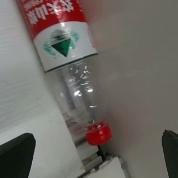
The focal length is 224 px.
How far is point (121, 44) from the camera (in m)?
0.23
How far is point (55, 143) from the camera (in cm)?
26.3
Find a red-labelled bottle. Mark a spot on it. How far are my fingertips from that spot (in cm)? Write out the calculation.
Where the fingertips would meet: at (97, 137), depth: about 14.9 cm
Red-labelled bottle: at (65, 45), depth: about 22.6 cm
Ahead = object depth - fingertip depth = 22.6 - 14.9 = 7.7 cm
Right of the fingertips: about -3.5 cm
Down from the fingertips: about -8.3 cm
Distance = sqrt(ahead^2 + right^2 + down^2) = sqrt(7.7^2 + (-3.5)^2 + (-8.3)^2) = 11.9 cm
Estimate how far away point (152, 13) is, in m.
0.19
